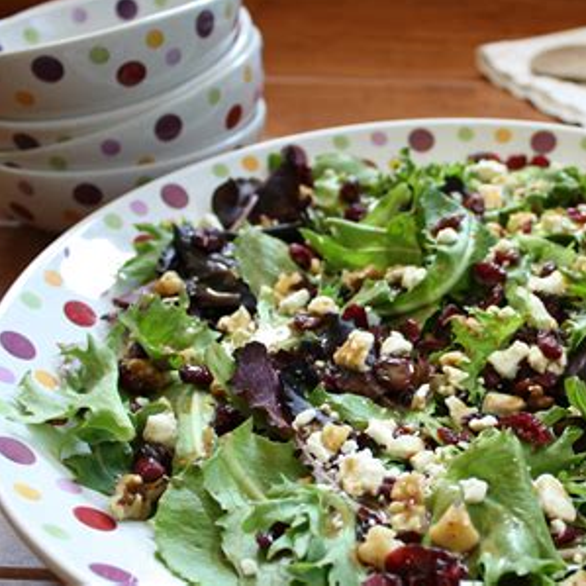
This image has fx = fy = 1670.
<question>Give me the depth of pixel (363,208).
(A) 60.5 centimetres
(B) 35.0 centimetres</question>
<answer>(A) 60.5 centimetres</answer>
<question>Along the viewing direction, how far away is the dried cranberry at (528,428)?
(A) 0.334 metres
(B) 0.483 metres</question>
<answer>(B) 0.483 metres</answer>
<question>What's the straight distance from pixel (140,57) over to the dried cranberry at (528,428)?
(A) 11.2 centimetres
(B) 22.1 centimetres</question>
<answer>(B) 22.1 centimetres</answer>
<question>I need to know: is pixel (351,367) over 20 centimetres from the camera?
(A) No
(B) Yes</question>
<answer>(B) Yes</answer>
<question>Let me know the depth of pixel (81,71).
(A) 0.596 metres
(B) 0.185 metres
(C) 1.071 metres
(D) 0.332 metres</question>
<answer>(A) 0.596 metres</answer>
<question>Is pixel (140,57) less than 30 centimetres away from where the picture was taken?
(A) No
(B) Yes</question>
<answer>(A) No</answer>
